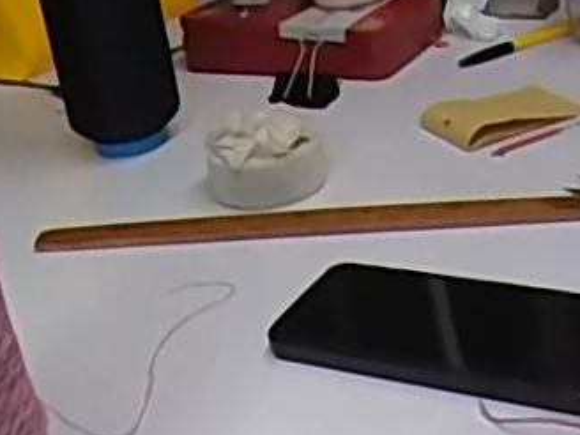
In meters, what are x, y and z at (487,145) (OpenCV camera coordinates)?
(0.131, -0.048, 0.723)

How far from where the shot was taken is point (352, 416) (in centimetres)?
47.8

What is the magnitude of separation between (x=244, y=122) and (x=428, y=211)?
0.448 ft

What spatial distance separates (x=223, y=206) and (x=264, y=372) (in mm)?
199

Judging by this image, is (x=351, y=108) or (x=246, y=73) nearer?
(x=351, y=108)

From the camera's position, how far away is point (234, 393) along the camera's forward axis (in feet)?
1.67

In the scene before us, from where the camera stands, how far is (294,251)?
0.63 m

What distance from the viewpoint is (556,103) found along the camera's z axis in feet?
2.49

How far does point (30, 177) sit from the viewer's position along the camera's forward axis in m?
0.83

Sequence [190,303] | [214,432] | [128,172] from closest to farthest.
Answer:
1. [214,432]
2. [190,303]
3. [128,172]

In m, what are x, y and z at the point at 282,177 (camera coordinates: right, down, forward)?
(-0.005, -0.025, 0.684)

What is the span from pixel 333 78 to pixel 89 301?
0.33 meters

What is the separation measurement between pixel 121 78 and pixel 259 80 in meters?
0.17

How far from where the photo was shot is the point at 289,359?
0.52 m

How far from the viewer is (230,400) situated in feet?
1.66

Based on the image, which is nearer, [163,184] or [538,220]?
[538,220]

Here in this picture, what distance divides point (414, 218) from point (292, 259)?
0.253ft

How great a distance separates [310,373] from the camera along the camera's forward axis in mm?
510

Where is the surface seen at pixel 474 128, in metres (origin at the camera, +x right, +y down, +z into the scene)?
(0.125, -0.061, 0.735)

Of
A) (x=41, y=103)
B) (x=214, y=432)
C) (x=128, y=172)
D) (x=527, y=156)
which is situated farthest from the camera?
(x=41, y=103)

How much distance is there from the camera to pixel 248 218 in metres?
0.67

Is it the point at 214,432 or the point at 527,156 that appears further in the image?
the point at 527,156

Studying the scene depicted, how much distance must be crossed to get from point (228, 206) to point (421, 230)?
13.6cm
